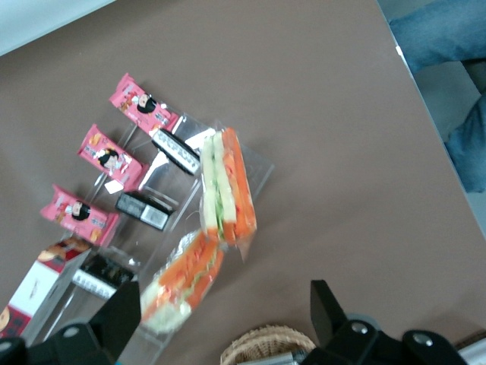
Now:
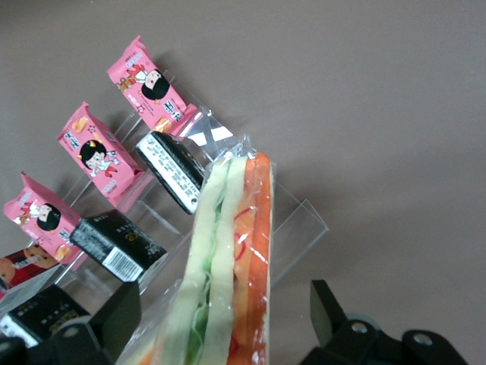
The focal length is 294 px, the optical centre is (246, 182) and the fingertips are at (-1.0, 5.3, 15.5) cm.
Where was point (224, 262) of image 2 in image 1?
[223, 179]
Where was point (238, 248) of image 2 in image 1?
[228, 172]
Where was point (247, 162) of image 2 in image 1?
[222, 133]
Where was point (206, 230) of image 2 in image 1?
[209, 168]
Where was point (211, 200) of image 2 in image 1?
[208, 154]
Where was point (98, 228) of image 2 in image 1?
[133, 196]
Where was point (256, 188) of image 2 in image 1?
[230, 144]
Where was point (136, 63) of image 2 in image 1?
[130, 91]
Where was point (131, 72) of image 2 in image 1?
[128, 97]
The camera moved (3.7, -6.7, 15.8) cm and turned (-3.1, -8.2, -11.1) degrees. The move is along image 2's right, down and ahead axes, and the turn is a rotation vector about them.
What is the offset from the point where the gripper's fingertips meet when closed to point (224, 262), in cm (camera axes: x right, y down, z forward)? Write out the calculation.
In image 1: (223, 179)
Lens distortion: small
With the camera's turn undone = (223, 179) rotated by (3.1, 8.2, 11.1) degrees = (267, 163)
Shift in y = 163 − 262 = -99 px
Pixels from centre = 163 − 182 = -19 px
Depth = (focal length × move down − pixels from centre × move ahead) / shift = (294 × (-6.7) − (-19) × 15.8) / (-99) = (-1969.8 − (-300.2)) / (-99) = -1669.6 / (-99) = 16.9 cm
Right of the camera = (x − centre x) × depth / focal length = (224 − 246) × 16.9 / 294 = -1.3 cm
Down from the camera = (y − centre y) × depth / focal length = (262 − 182) × 16.9 / 294 = 4.6 cm
Offset = (right, down, depth) − fingertips = (-1.3, 4.6, 16.9) − (-1.0, 5.3, 15.5) = (-0.3, -0.7, 1.4) cm
Between the fingers? maybe
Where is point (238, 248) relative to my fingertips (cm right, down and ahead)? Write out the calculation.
In image 1: (228, 172)
Lens distortion: small
With the camera's turn undone = (228, 172) rotated by (3.1, 8.2, 11.1) degrees = (274, 157)
Shift in y = 157 − 248 = -91 px
Pixels from centre = 157 − 182 = -25 px
Depth = (focal length × move down − pixels from centre × move ahead) / shift = (294 × (-6.7) − (-25) × 15.8) / (-91) = (-1969.8 − (-395)) / (-91) = -1574.8 / (-91) = 17.3 cm
Right of the camera = (x − centre x) × depth / focal length = (238 − 246) × 17.3 / 294 = -0.5 cm
Down from the camera = (y − centre y) × depth / focal length = (248 − 182) × 17.3 / 294 = 3.9 cm
Offset = (right, down, depth) − fingertips = (-0.5, 3.9, 17.3) − (-1.0, 5.3, 15.5) = (0.5, -1.4, 1.8) cm
Between the fingers? no
